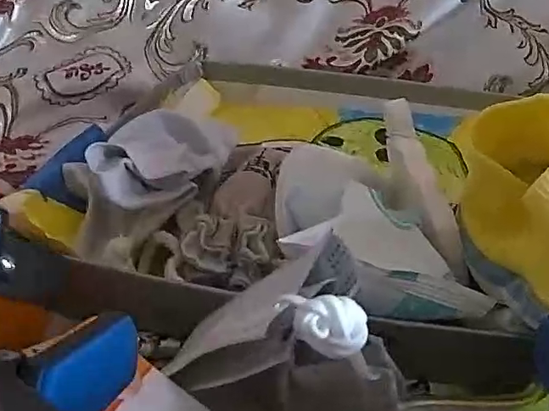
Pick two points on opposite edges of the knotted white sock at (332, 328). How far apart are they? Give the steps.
True size ≈ 1.6 cm
Endpoints: (319, 354), (350, 297)
Size in pixels = √((350 - 319)² + (354 - 297)²) = 65 px
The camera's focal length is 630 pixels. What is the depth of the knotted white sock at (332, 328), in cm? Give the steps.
Depth = focal length × true size / size in pixels = 630 × 1.6 / 65 = 15.5 cm
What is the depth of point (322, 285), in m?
0.172
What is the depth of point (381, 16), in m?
0.513
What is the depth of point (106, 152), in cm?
25.9
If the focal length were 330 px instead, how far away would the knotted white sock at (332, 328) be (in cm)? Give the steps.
Depth = focal length × true size / size in pixels = 330 × 1.6 / 65 = 8.1 cm
